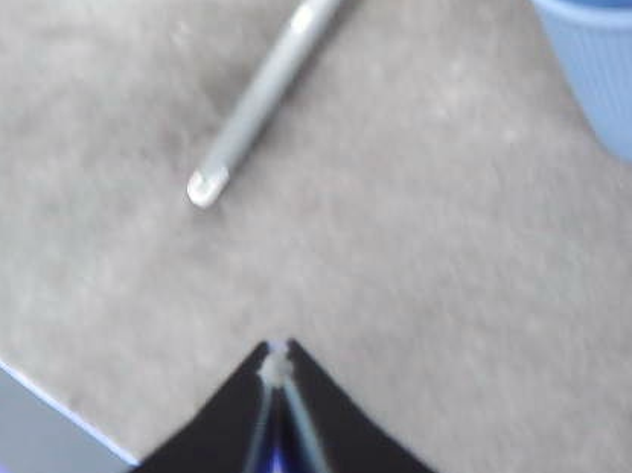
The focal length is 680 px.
The distance between the camera and pixel (x=410, y=463) comes out to 3.5 inches.
From pixel (x=410, y=463) to pixel (x=284, y=161) it is 11.6 inches.
Measured from the camera, the closer of pixel (x=553, y=143) and pixel (x=66, y=233) is pixel (x=553, y=143).
The depth of pixel (x=276, y=288) is 13.3 inches.
